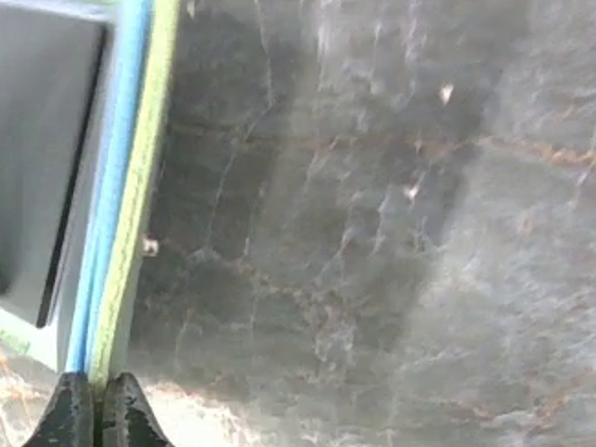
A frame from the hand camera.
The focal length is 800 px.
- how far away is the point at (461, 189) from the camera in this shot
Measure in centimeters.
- 19.8 centimeters
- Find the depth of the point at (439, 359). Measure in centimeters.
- 19.6 centimeters
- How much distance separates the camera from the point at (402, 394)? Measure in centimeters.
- 19.7 centimeters
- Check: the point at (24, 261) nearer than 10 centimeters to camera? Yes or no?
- no
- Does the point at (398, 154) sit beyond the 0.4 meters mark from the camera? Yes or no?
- no
